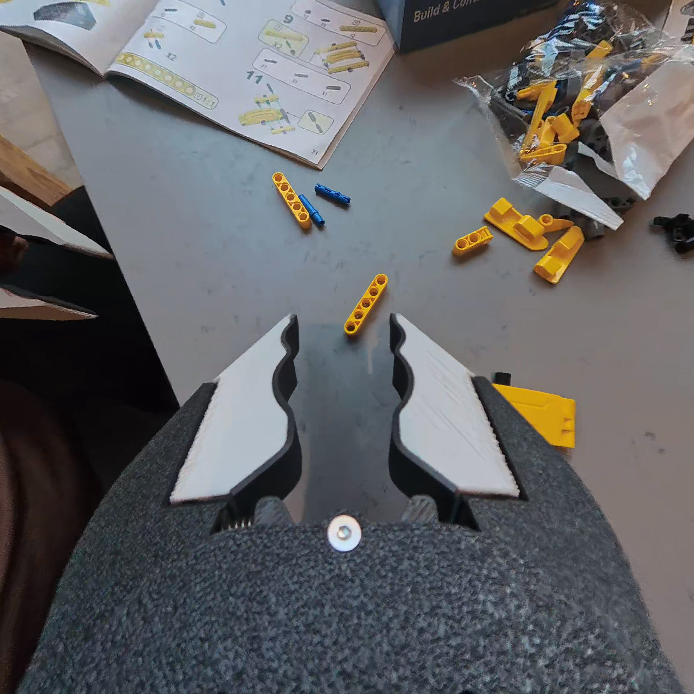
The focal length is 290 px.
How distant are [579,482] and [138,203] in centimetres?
26.0

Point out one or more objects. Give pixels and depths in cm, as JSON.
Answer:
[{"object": "grey table", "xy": [210, 262], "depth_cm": 18.1}, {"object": "dark box", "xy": [450, 22], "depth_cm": 19.3}, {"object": "open instruction booklet", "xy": [240, 71], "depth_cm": 20.2}, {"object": "yellow five-hole beam", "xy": [366, 303], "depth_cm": 16.9}, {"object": "flat yellow panel", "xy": [540, 416], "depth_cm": 14.0}]

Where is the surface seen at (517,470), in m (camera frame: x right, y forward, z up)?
(0.039, 0.067, -0.028)

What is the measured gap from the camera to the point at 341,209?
0.603ft

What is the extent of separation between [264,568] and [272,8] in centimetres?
32.6

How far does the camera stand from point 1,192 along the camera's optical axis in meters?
0.170

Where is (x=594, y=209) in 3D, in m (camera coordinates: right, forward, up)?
(0.132, 0.155, 0.074)

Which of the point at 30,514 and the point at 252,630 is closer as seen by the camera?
the point at 252,630

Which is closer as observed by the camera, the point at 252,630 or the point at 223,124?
the point at 252,630

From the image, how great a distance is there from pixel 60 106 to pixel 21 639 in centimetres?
37.1

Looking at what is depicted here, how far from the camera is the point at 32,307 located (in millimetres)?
179

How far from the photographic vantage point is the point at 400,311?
16.9cm

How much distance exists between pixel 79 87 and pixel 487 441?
0.346m

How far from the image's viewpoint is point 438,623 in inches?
1.65

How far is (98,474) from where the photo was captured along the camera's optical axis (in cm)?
25.1

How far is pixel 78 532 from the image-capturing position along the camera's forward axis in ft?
0.753

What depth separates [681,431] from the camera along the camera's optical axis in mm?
148

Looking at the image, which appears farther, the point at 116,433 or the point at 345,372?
the point at 116,433
